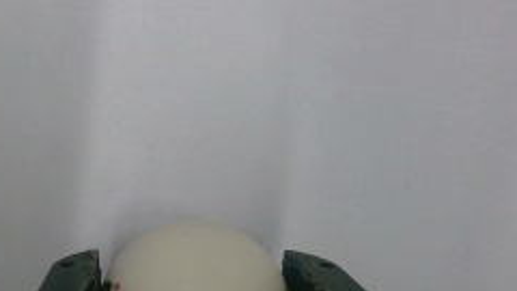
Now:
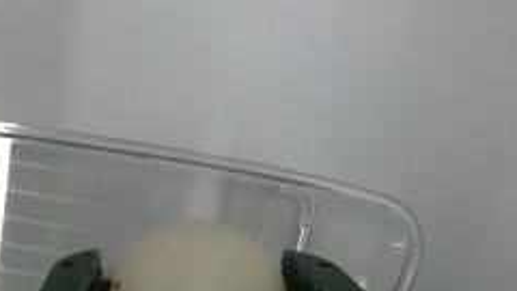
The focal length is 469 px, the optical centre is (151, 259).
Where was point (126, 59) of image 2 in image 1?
out of view
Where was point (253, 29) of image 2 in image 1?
out of view
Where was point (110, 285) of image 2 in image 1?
on the gripper
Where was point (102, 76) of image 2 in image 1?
out of view
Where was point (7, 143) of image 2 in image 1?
out of view
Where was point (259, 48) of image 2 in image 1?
out of view
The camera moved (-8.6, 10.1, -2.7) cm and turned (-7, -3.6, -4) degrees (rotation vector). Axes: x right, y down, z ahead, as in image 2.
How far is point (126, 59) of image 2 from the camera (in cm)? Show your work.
Same point in image 1: out of view, so can't triangulate
Estimated depth ≈ 16.6 cm
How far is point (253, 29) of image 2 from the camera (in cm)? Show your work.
Same point in image 1: out of view, so can't triangulate
Estimated depth ≈ 16.1 cm
